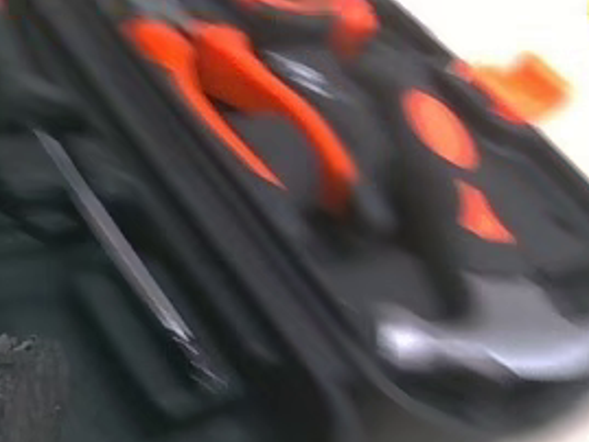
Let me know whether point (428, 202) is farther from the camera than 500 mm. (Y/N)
N
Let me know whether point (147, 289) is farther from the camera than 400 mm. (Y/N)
N
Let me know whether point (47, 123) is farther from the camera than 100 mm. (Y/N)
Y
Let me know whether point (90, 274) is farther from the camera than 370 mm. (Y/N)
N
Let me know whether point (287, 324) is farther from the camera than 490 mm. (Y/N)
N
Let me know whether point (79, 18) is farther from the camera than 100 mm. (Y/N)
Y
